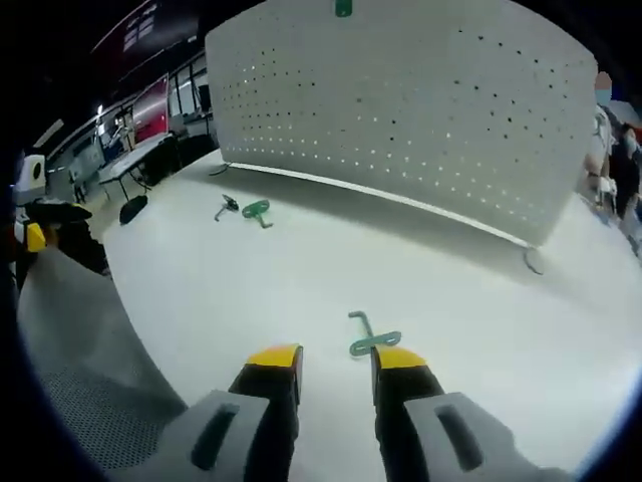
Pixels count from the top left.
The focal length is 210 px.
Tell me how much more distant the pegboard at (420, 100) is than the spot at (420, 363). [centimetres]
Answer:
12.7
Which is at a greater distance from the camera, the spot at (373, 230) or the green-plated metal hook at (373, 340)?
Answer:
spot at (373, 230)
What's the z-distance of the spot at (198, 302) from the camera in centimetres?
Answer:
19.5
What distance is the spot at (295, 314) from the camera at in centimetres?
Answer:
19.0
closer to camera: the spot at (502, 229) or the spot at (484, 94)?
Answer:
spot at (484, 94)
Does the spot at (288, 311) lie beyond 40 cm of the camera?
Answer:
No
